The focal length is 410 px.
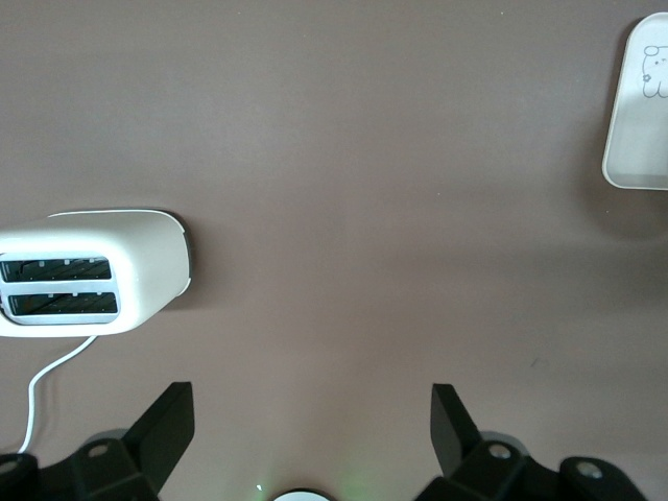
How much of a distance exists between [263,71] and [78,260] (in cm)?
35.2

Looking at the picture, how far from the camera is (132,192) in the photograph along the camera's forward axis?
590 mm

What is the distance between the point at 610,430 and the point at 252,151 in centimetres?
73.7

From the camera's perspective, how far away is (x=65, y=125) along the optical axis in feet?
1.864

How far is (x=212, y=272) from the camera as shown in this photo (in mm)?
619

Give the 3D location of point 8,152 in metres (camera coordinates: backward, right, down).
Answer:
(-0.579, -0.474, -0.147)

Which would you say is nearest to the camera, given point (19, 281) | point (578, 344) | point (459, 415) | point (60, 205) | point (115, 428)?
point (459, 415)

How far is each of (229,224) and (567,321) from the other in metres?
0.543

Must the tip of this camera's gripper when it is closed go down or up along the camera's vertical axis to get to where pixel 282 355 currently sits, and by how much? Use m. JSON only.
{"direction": "down", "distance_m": 0.099}

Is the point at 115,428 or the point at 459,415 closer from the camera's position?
the point at 459,415

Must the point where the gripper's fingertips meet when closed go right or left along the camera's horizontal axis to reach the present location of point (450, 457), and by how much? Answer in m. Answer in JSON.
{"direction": "right", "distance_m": 0.046}

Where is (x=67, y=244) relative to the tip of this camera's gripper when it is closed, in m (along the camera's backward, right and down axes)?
(-0.287, -0.293, -0.074)

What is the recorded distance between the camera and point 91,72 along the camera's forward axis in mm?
550

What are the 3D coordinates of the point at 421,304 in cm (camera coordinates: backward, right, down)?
(-62.6, 13.0, 7.6)

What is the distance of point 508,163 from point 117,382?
70.7 centimetres

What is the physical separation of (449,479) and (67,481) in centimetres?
9.2

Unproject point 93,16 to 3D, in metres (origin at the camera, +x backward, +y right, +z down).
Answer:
(-0.533, -0.324, -0.317)

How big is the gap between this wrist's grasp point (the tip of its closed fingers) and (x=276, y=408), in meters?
0.555

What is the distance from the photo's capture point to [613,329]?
631mm

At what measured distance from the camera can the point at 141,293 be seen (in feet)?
1.533

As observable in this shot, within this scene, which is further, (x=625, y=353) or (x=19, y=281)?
(x=625, y=353)

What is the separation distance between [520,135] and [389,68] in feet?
0.670

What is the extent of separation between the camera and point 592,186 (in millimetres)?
578

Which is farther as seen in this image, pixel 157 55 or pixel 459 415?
pixel 157 55

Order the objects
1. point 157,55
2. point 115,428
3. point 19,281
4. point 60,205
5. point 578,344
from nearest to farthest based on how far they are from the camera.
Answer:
point 19,281 < point 157,55 < point 60,205 < point 578,344 < point 115,428

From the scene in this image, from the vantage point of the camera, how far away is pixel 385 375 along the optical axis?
2.156 ft

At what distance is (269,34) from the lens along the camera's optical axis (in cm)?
53.5
